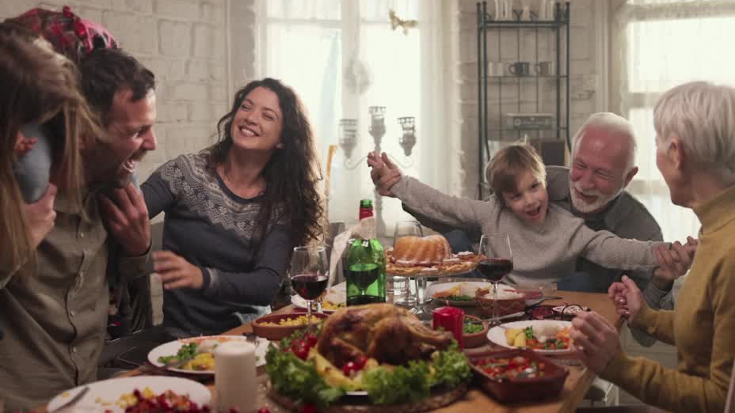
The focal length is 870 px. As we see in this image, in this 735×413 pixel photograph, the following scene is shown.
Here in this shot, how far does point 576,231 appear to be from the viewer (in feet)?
8.75

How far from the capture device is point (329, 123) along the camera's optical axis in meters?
4.65

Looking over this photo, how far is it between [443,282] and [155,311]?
1980 millimetres

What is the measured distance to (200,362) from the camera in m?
1.65

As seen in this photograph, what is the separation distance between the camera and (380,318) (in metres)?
1.62

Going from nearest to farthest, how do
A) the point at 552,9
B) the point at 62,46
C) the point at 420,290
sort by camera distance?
1. the point at 62,46
2. the point at 420,290
3. the point at 552,9

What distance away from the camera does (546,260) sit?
8.76ft

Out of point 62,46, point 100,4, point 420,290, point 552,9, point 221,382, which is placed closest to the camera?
point 221,382

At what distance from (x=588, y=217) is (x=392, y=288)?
853 mm

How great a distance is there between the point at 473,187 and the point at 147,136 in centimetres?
276

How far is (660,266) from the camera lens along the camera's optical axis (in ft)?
8.11

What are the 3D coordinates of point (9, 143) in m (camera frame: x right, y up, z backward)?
(-0.62, 0.11, -1.53)

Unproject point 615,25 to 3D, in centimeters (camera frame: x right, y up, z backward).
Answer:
(131, 96, -454)

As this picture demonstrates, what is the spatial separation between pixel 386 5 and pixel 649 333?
296 cm

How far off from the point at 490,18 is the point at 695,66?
1.08m

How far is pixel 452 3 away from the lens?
4615 mm

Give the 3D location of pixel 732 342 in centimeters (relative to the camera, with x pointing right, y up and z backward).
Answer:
(65, -24, -154)

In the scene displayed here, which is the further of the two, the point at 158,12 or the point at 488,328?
the point at 158,12

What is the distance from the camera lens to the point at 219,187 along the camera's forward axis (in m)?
2.61

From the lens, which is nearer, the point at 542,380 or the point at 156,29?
the point at 542,380

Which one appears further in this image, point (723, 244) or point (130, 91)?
point (130, 91)

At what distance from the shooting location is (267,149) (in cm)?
265

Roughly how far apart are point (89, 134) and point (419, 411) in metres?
0.98
